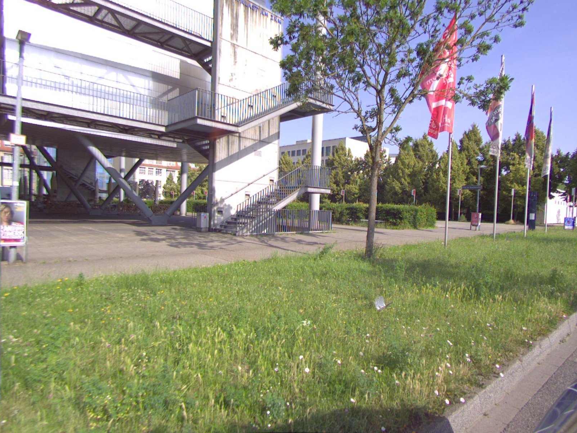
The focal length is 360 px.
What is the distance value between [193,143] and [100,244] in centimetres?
768

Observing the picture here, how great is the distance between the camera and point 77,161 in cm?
4045

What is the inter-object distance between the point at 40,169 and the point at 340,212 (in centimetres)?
3082

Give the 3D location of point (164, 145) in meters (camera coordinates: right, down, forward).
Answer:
(-6.26, -3.48, 18.19)

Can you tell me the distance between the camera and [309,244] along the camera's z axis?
522 inches

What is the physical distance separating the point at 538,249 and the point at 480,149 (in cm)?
4482

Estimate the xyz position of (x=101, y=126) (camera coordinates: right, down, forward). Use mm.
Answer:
(-7604, -3522, 14635)

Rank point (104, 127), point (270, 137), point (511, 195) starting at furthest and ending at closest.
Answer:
point (511, 195), point (270, 137), point (104, 127)

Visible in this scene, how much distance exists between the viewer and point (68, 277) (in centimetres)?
641

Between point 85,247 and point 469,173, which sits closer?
point 85,247

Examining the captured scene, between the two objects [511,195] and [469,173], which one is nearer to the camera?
[511,195]

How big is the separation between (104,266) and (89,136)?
11.0 meters

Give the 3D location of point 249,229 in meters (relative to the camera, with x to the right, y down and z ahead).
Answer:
(-1.61, 0.51, 14.81)

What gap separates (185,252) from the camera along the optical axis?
32.6 ft

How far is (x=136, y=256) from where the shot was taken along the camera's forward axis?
9.02 m

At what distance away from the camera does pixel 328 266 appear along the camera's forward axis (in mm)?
7018

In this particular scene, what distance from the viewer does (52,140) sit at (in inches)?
695

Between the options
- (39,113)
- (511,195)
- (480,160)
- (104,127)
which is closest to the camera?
(39,113)

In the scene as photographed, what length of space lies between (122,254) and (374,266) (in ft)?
20.5

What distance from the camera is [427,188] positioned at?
53.6 meters

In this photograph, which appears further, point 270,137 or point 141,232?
point 270,137

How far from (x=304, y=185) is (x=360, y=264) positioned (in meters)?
9.56

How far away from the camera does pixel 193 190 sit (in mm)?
20179
